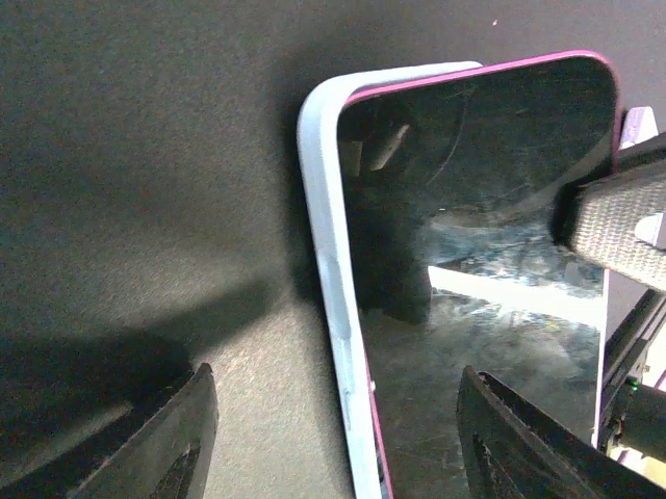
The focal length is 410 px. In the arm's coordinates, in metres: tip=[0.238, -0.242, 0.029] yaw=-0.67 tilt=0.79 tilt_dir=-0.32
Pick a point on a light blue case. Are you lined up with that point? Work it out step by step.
Light blue case: at (325, 240)
Going straight down, the gripper lands at: (278, 360)
Offset right in the image ≈ 0.008 m
Offset up in the image ≈ 0.033 m
Image right, in the arm's axes = (cos(yaw), sin(yaw)) = (cos(-0.67), sin(-0.67)) = (0.784, -0.621)
Image up, in the arm's axes = (-sin(yaw), cos(yaw)) = (0.621, 0.784)
Move = offset right · image right + offset up · image up = 0.008 · (0.784, -0.621) + 0.033 · (0.621, 0.784) = (0.027, 0.021) m
Goal = tip + move = (0.238, -0.242) + (0.027, 0.021) = (0.265, -0.221) m
Length of the move = √(0.027² + 0.021²) = 0.034 m
Lined up (within 0.02 m)? 0.034 ≥ 0.02, so no
